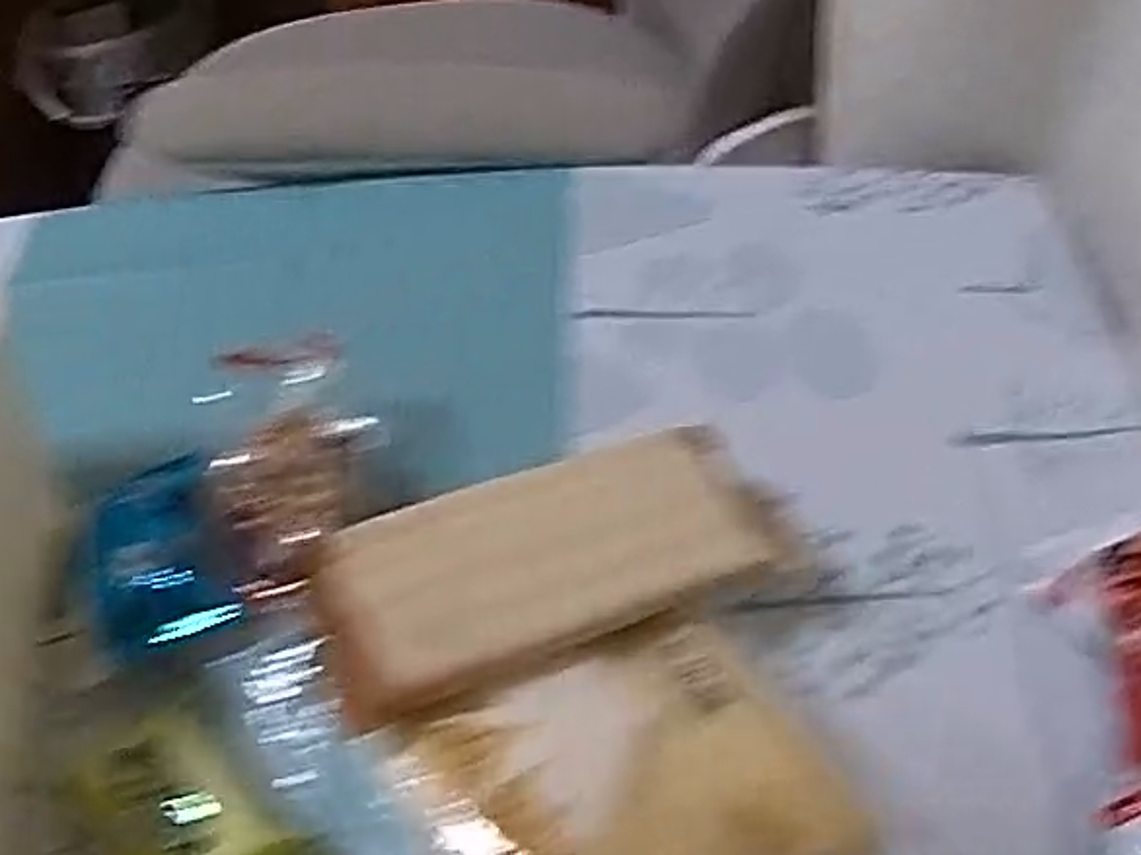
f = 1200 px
If a vertical crop line were drawn between the green pack at column 184, row 813 and the snack packet at column 680, row 813, which side, left or right, should you keep to retain the green pack at column 184, row 813?
Left
In the camera's view, should the gripper head right or left to get from the green pack at column 184, row 813 to the tan cracker pack at column 544, row 550?
Right
